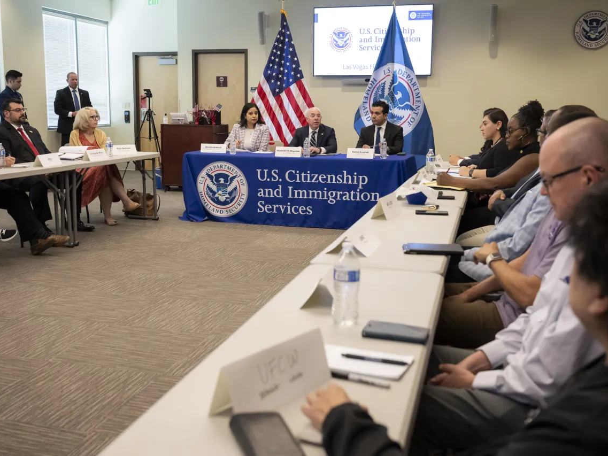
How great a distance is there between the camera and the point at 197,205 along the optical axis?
242 inches

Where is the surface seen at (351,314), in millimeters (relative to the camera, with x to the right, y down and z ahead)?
(124, 228, 1557)

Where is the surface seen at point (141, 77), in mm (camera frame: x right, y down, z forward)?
(-2884, -2674, 10520)

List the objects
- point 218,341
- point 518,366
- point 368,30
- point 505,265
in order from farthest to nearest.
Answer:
point 368,30
point 218,341
point 505,265
point 518,366

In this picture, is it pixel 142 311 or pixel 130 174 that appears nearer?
pixel 142 311

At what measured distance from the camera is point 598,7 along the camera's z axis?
24.5 feet

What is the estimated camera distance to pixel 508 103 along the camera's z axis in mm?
8027

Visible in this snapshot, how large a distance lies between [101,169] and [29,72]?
3600 mm

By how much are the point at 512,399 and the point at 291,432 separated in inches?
25.6

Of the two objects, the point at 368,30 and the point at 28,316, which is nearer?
the point at 28,316

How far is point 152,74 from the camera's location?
411 inches

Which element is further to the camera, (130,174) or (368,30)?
(130,174)

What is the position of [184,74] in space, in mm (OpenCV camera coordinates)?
(-1907, -2443, 9414)

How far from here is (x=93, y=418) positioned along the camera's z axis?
2247 millimetres

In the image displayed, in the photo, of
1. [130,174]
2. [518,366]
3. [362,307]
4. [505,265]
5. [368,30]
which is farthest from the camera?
[130,174]

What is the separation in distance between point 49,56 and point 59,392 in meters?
7.88

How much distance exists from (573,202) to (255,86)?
25.9 feet

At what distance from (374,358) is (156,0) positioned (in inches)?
395

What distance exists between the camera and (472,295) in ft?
7.46

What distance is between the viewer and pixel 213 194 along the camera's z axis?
6078mm

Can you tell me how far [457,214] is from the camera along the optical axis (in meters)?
3.20

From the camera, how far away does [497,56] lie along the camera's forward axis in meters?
7.93

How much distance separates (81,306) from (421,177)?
271 cm
